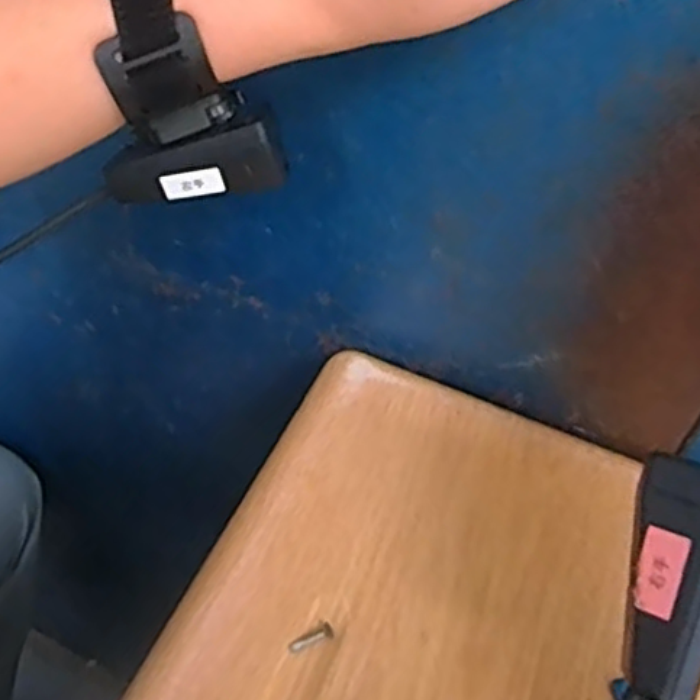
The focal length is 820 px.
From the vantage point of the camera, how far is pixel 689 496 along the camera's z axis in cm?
24.8

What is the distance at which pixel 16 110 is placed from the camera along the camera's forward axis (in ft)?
0.861

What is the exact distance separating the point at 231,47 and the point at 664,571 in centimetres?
21.1

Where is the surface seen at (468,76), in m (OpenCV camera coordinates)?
(0.046, -0.108, 0.321)

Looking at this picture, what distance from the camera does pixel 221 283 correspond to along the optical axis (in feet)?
1.492

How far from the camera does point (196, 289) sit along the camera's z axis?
465 millimetres

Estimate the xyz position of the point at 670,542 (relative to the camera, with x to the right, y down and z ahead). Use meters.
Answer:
(0.092, 0.055, 0.245)

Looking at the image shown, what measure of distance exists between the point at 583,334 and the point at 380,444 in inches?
4.21

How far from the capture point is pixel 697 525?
245 mm

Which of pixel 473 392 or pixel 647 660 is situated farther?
pixel 473 392

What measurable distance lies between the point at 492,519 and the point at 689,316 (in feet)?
0.402

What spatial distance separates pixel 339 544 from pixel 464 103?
192 millimetres

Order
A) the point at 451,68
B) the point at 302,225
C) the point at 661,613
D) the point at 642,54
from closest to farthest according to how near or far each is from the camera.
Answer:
the point at 661,613 → the point at 642,54 → the point at 451,68 → the point at 302,225

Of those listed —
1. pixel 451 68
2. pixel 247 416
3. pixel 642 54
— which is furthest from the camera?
pixel 247 416

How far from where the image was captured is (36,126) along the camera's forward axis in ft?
0.892

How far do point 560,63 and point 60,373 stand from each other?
1.382ft

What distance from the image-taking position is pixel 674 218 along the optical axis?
0.328 meters

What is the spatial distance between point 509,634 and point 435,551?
45mm

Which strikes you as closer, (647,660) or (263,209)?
(647,660)

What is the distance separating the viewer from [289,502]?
1.213 feet

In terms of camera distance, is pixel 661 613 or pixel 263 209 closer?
pixel 661 613

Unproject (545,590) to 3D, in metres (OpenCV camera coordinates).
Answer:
(0.082, 0.101, 0.358)

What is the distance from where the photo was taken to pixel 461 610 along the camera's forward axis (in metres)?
0.346
